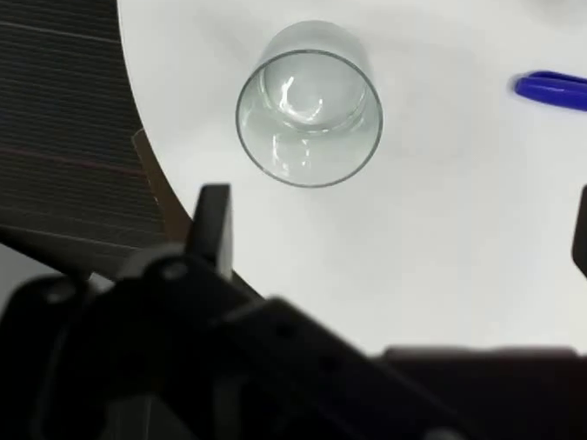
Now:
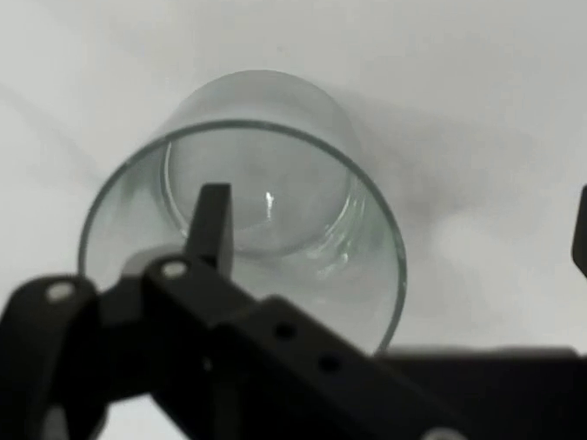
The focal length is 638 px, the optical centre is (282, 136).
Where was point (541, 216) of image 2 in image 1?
[475, 96]
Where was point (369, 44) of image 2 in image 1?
[371, 2]
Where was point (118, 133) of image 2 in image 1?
[234, 58]
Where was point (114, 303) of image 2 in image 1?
on the gripper
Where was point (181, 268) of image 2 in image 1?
on the gripper
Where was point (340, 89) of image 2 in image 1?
[356, 28]
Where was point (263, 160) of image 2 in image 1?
[314, 70]
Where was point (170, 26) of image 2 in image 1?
out of view
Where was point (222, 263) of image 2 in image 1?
on the gripper
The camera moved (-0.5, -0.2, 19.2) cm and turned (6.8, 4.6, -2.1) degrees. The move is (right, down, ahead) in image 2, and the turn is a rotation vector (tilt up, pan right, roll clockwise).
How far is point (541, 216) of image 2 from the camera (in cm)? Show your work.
Same point in image 1: (475, 96)
Lens distortion: small
Corrected for the turn = (475, 96) rotated by (-6.8, -4.6, 2.1) degrees = (420, 178)
Parallax in x = 420 - 541 = -121 px
Pixels from centre = 420 - 282 = 138 px
Depth = (focal length * move right - pixels from centre * move ahead) / parallax = (638 * (-0.5) - 138 * 19.2) / (-121) = (-319 - 2649.6) / (-121) = -2968.6 / (-121) = 24.5 cm
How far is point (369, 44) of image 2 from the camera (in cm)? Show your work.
Same point in image 1: (371, 2)
Lens distortion: small
Corrected for the turn = (371, 2) rotated by (-6.8, -4.6, 2.1) degrees = (321, 83)
Parallax in x = 321 - 369 = -48 px
Pixels from centre = 321 - 282 = 39 px
Depth = (focal length * move right - pixels from centre * move ahead) / parallax = (638 * (-0.5) - 39 * 19.2) / (-48) = (-319 - 748.8) / (-48) = -1067.8 / (-48) = 22.2 cm
